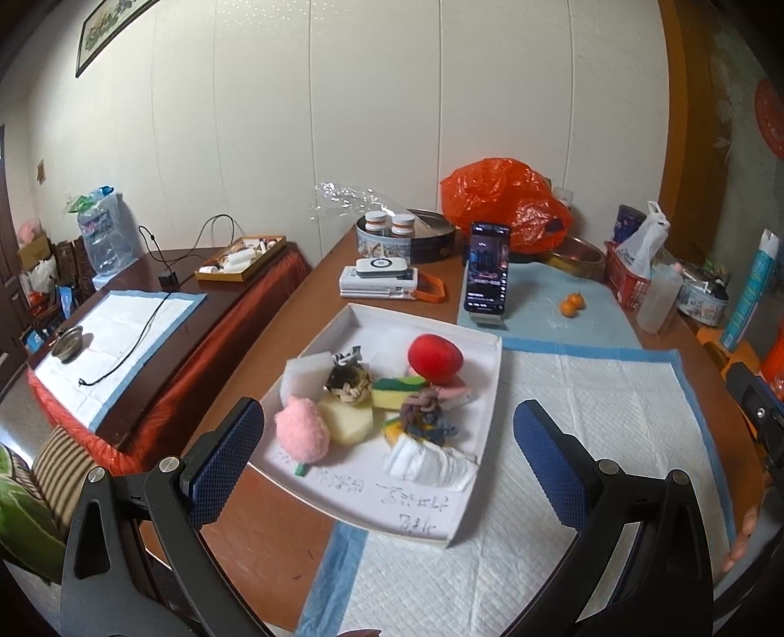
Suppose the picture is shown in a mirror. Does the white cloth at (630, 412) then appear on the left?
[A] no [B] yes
B
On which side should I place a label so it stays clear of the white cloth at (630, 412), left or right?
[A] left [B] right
A
